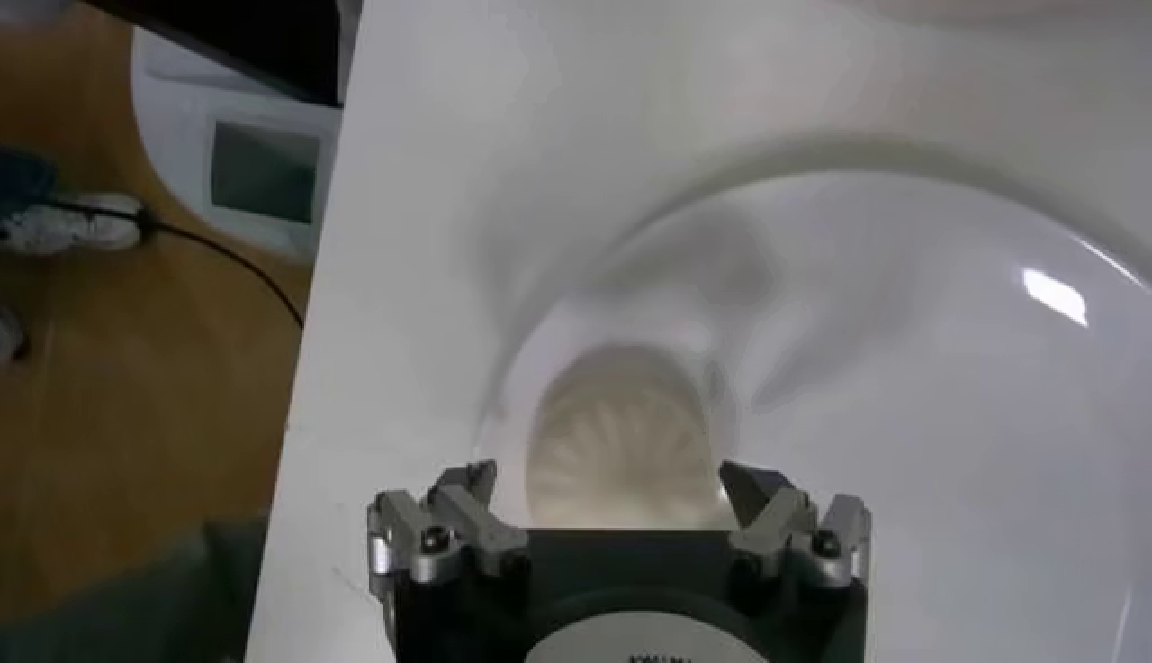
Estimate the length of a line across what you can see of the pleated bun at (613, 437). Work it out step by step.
Physical size ≈ 7.5 cm
Edges: (530, 437), (710, 437)
Size in pixels = 710 - 530 = 180 px
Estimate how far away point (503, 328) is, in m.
0.278
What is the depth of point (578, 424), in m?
0.227
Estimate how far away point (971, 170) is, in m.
0.253
